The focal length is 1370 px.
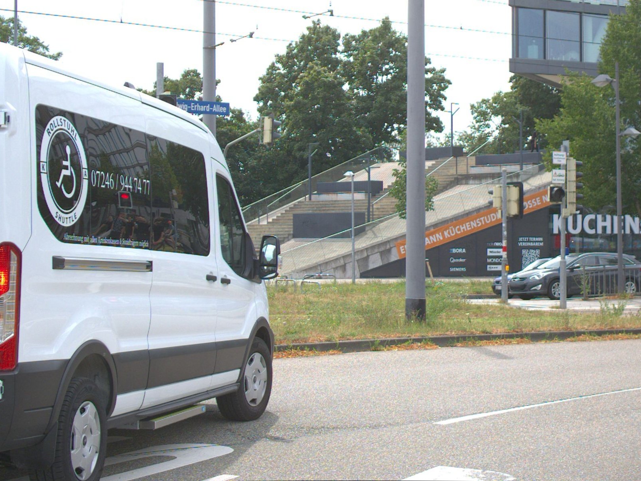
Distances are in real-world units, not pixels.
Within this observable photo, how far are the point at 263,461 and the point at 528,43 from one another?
5827 centimetres

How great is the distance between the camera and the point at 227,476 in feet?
29.7

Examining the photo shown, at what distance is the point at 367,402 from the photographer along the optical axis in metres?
13.0

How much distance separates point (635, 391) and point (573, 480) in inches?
212

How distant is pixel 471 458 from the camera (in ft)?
32.9

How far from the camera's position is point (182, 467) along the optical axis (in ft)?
30.8

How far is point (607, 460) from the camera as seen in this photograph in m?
10.0

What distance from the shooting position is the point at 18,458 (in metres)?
6.76

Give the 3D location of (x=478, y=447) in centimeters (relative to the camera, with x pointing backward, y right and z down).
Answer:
(-1049, 121, 157)

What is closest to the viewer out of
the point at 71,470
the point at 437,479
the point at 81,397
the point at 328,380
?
the point at 71,470

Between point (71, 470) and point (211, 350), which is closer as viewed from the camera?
point (71, 470)

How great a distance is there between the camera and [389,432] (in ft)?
36.9

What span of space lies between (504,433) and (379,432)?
40.5 inches

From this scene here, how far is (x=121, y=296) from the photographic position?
7996 millimetres

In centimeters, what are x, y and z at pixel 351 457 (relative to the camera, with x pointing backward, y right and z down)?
(-1002, 23, 157)

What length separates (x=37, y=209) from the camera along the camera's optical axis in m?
6.92

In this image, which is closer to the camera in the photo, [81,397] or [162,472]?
[81,397]

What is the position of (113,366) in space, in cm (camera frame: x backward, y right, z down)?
(-795, -120, 73)

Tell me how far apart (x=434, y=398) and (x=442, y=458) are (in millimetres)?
3413

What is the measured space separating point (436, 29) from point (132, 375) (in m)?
15.2

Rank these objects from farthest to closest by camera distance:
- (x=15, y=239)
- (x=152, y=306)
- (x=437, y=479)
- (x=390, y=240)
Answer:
1. (x=390, y=240)
2. (x=437, y=479)
3. (x=152, y=306)
4. (x=15, y=239)

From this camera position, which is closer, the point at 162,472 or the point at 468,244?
the point at 162,472

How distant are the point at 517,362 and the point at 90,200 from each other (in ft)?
33.9
